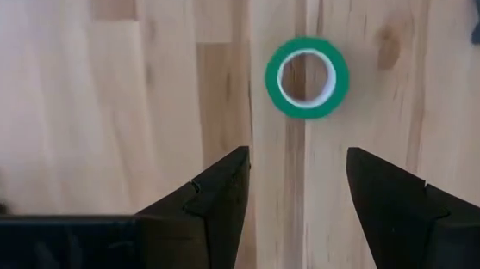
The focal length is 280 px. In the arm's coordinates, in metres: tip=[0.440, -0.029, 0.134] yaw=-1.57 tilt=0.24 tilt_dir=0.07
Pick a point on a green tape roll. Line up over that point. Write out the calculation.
Green tape roll: pixel (308, 79)
Where the gripper would land: (289, 122)
Error right in the image ~ 0.015 m
Error up in the image ~ 0.036 m
Image right, in the arm's axes = (cos(yaw), sin(yaw)) = (cos(-1.57), sin(-1.57)) = (0.001, -1.000)
Image up, in the arm's axes = (-sin(yaw), cos(yaw)) = (1.000, 0.001)
Move = error right * image right + error up * image up = 0.015 * (0.001, -1.000) + 0.036 * (1.000, 0.001) = (0.036, -0.015) m
New position = tip + move = (0.440, -0.029) + (0.036, -0.015) = (0.476, -0.044) m
Length of the move = sqrt(0.036**2 + (-0.015)**2) = 0.039 m
Lined up before the move (within 0.02 m)? 0.039 >= 0.02, so no
